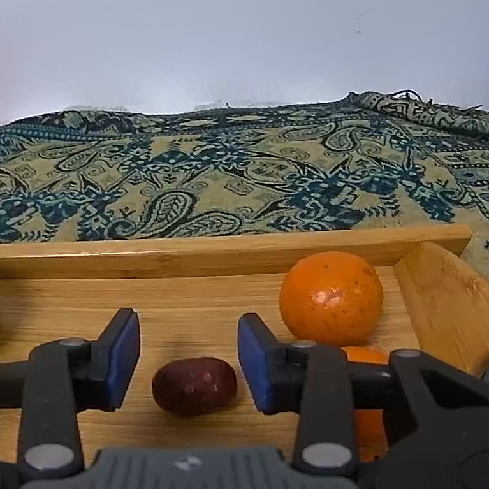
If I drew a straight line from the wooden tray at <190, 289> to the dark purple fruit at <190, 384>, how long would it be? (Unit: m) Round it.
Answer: around 0.07 metres
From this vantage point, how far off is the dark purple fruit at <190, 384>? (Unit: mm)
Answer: around 160 millimetres
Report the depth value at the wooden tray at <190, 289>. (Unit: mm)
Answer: around 228 millimetres
